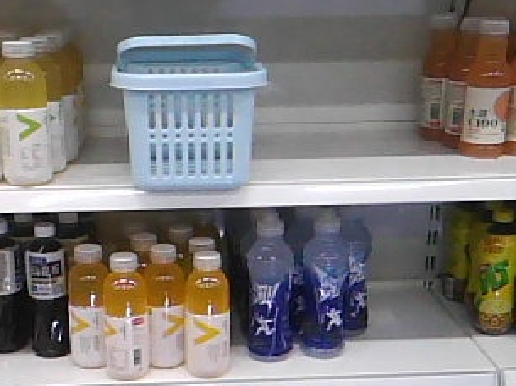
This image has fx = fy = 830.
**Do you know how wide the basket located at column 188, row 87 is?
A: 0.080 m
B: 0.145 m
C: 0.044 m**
B

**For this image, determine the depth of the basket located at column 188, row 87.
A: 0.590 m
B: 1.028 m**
B

